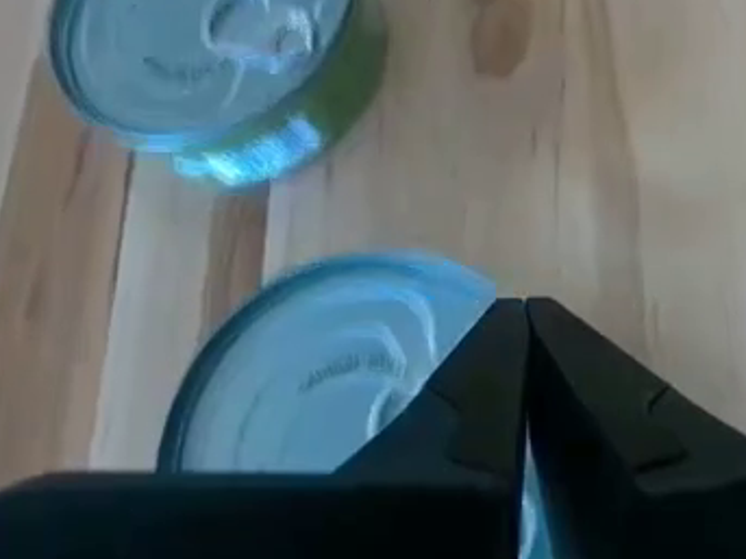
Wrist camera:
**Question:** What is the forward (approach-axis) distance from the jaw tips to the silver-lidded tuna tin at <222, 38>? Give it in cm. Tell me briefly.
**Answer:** Around 8.6 centimeters to go.

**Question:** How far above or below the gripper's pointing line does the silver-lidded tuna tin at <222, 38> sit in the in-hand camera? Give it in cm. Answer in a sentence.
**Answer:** Jog 3.6 centimeters up.

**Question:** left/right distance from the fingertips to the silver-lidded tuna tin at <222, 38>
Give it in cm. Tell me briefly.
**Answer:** Maybe 7.2 centimeters to the left.

